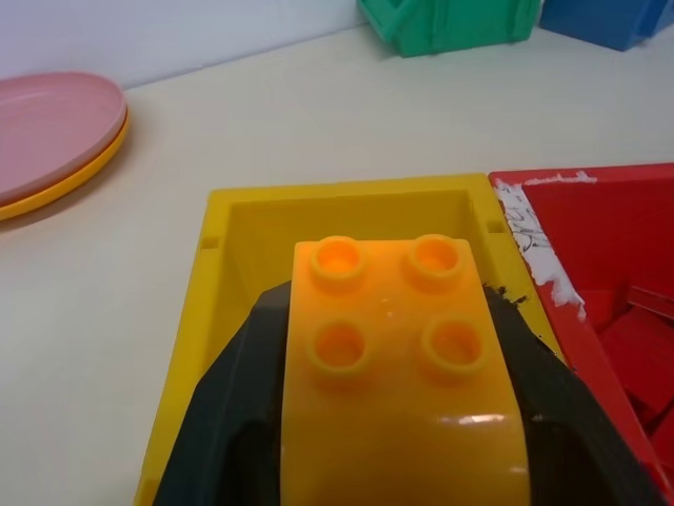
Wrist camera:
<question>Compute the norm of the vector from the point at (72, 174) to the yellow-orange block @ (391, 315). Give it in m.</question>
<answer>0.326 m</answer>
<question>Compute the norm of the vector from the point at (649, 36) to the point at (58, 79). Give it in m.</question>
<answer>0.594 m</answer>
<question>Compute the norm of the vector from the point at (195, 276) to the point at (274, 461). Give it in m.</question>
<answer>0.109 m</answer>
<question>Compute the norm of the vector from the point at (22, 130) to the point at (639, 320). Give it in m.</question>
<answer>0.477 m</answer>
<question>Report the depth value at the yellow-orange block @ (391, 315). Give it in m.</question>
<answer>0.067 m</answer>
